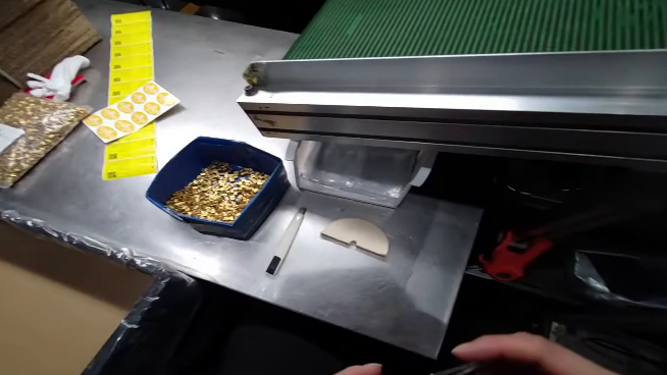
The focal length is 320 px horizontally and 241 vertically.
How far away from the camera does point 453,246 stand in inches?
18.80

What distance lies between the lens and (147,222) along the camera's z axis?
0.492 m

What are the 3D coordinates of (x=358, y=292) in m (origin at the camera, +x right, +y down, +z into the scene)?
(0.033, 0.193, 0.439)

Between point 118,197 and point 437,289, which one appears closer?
point 437,289

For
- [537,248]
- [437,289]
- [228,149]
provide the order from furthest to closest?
[537,248] > [228,149] > [437,289]

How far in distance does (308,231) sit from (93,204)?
13.92 inches

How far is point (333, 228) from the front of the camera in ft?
1.561

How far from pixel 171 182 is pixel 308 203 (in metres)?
0.211

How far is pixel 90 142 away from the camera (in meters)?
0.568

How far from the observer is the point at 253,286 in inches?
17.36

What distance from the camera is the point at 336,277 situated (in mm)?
450

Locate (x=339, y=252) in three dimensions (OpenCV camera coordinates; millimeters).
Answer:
(8, 125, 465)

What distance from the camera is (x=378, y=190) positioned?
1.671 feet

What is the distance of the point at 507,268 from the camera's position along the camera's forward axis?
53.7cm

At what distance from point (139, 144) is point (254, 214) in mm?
306

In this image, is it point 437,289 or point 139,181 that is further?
point 139,181

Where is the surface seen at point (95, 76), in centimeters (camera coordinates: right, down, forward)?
(-52.0, -32.0, 68.9)

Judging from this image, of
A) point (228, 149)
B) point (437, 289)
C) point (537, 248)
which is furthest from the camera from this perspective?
point (537, 248)

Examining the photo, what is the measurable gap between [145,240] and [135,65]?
507mm

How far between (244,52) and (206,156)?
1.167 ft

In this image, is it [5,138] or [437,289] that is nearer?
[437,289]

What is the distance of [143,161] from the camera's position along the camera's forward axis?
1.765 ft

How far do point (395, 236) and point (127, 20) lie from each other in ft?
2.900
